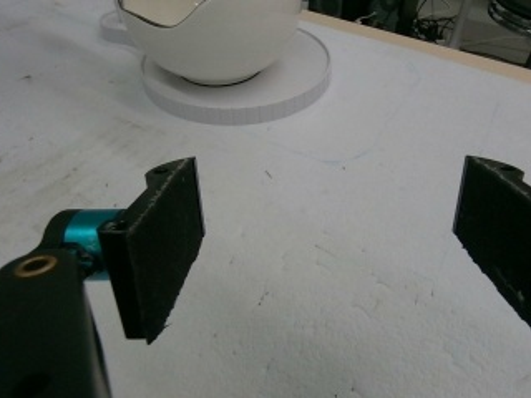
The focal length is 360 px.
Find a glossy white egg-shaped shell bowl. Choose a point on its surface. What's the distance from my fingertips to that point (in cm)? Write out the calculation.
Where the fingertips would meet: pixel (328, 219), depth ≈ 11.2 cm
Glossy white egg-shaped shell bowl: pixel (213, 40), depth ≈ 23.7 cm
Forward = object depth − fingertip depth = 23.7 − 11.2 = 12.5 cm
Right of the fingertips ≈ -6.6 cm
Down from the fingertips ≈ -11.1 cm
Total distance = √(forward² + right² + down²) = √(12.5² + (-6.6)² + (-11.1)²) = 18.0 cm
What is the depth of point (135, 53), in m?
0.35
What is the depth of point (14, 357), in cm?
4.9
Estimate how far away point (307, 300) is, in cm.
18.1
